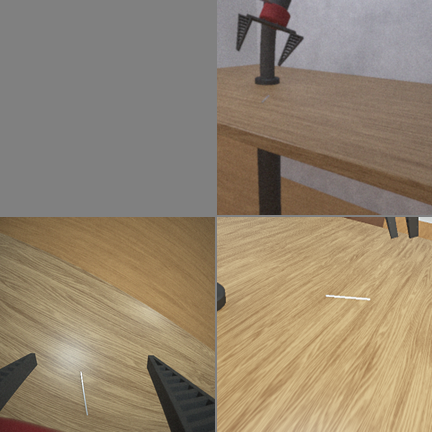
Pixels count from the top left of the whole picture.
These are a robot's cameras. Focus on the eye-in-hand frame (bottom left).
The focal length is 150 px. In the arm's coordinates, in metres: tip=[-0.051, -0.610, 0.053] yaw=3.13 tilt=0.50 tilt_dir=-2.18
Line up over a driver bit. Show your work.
Driver bit: at (84, 393)
Spot straight below the gripper: (78, 354)
Error right in the image: about 0.008 m
Error up in the image: about -0.067 m
Image right, in the arm's axes = (cos(yaw), sin(yaw)) = (cos(3.13), sin(3.13)) = (-1.000, 0.012)
Image up, in the arm's axes = (-sin(yaw), cos(yaw)) = (-0.012, -1.000)
Move = error right * image right + error up * image up = 0.008 * (-1.000, 0.012) + (-0.067) * (-0.012, -1.000) = (-0.007, 0.067) m
Target = tip + move = (-0.051, -0.610) + (-0.007, 0.067) = (-0.058, -0.543) m
Length of the move = sqrt((-0.007)^2 + 0.067^2) = 0.067 m
Lined up before the move (within 0.02 m)? 0.067 >= 0.02, so no
